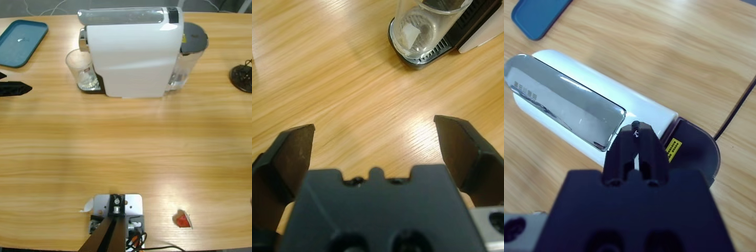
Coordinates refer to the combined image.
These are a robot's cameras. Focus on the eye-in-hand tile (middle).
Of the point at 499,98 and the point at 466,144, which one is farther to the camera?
the point at 499,98

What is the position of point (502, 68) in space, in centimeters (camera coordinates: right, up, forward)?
(21.5, 10.0, 28.2)

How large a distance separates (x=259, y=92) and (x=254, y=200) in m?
0.22

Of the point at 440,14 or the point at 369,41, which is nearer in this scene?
the point at 440,14

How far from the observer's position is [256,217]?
64 mm

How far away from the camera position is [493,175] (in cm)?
7.5

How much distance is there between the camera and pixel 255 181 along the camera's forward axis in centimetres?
6.6

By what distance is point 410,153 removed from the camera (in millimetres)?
242

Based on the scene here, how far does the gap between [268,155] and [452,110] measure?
259mm

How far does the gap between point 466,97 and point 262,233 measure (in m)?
0.30

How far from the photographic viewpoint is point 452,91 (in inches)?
10.42

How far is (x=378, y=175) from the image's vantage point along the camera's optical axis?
0.06 meters

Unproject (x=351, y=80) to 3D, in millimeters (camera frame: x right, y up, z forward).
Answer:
(-42, 71, 246)

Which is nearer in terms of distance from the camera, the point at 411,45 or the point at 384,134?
the point at 411,45

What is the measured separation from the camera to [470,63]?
27.6 cm

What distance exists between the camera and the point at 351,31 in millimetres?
257

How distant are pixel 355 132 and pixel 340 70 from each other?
3.88 inches

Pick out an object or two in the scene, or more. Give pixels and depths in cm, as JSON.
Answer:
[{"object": "coffee", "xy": [415, 38], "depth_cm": 19.6}]
